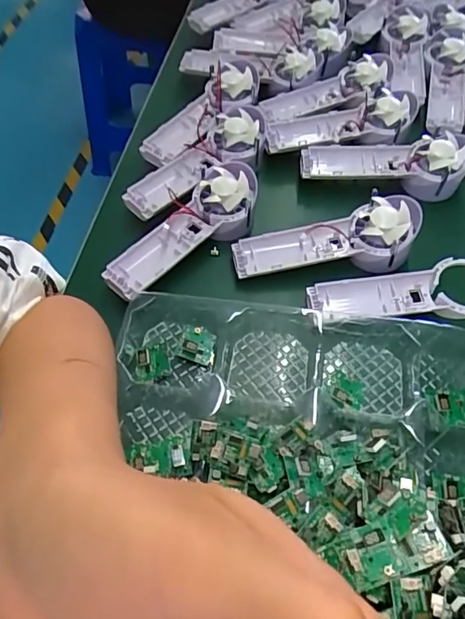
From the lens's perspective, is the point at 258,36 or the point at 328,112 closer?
the point at 328,112

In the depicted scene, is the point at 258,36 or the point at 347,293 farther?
the point at 258,36

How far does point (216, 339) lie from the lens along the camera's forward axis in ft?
1.378

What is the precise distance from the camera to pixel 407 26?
0.633 meters

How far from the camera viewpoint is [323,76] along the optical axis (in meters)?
0.596

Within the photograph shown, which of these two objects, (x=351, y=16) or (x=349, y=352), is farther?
(x=351, y=16)

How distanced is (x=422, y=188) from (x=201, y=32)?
1.206 feet

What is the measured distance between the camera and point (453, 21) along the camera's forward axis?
64.2 cm

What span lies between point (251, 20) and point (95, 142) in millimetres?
873

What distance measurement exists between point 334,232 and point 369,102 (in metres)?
0.197

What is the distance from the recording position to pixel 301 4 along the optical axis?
0.675 metres

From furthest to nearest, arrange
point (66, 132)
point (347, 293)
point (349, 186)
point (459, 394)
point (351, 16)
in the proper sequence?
1. point (66, 132)
2. point (351, 16)
3. point (349, 186)
4. point (347, 293)
5. point (459, 394)

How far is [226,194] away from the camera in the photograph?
1.500 feet

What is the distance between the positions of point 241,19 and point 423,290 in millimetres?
475

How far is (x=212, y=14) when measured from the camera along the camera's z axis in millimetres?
652

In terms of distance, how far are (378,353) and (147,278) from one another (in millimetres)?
213

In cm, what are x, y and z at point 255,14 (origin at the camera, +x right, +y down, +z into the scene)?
(3.2, -41.6, 67.6)

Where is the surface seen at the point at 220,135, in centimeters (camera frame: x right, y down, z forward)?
(-1.3, -18.8, 51.8)

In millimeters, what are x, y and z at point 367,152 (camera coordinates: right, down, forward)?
(149, -173, 530)

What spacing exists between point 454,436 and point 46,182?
1572mm

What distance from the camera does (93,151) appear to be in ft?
4.756

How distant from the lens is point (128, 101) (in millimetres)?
1539

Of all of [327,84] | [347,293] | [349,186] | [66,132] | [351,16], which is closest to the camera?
[347,293]
